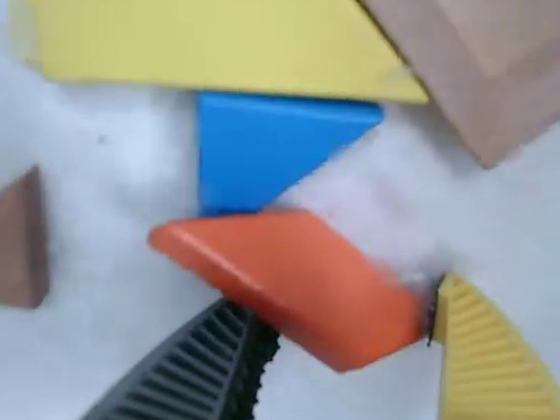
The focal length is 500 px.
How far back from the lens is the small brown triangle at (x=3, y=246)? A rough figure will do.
Approx. 11 centimeters
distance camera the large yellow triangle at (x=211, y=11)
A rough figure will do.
Approx. 8 centimeters
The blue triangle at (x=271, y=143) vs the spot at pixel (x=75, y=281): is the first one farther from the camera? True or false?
False
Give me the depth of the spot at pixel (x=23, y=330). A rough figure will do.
Approx. 13 centimeters
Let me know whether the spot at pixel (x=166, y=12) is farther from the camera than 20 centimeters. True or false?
False
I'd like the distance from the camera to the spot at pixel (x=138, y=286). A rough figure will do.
Approx. 12 centimeters
